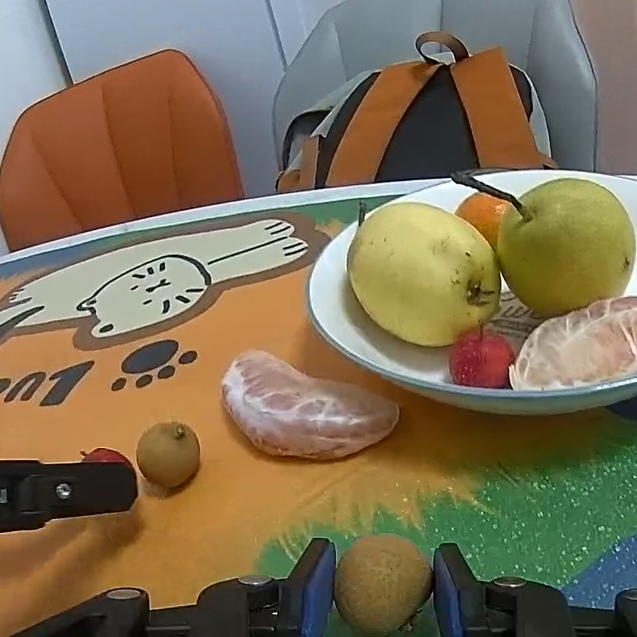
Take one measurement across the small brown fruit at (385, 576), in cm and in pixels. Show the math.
Actual size ≈ 2.4 cm
Edge pixels: (346, 620), (414, 545)
Apparent size = √((414 − 346)² + (620 − 545)²) = 101 px
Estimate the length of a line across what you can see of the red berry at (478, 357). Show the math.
Actual size ≈ 2.6 cm
Edge pixels: (449, 354), (514, 361)
Apparent size = √((514 − 449)² + (361 − 354)²) = 65 px
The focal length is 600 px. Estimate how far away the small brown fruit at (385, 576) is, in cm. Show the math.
Depth = focal length × actual size ÷ apparent size = 600 × 2.4 ÷ 101 = 14.3 cm
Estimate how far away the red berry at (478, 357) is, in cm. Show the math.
Depth = focal length × actual size ÷ apparent size = 600 × 2.6 ÷ 65 = 24.0 cm
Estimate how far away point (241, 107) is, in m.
1.021
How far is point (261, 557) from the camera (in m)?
0.210
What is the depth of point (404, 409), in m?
0.255
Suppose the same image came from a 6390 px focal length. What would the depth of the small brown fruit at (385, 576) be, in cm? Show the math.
Depth = focal length × actual size ÷ apparent size = 6390 × 2.4 ÷ 101 = 151.8 cm
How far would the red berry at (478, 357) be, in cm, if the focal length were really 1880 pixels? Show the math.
Depth = focal length × actual size ÷ apparent size = 1880 × 2.6 ÷ 65 = 75.2 cm
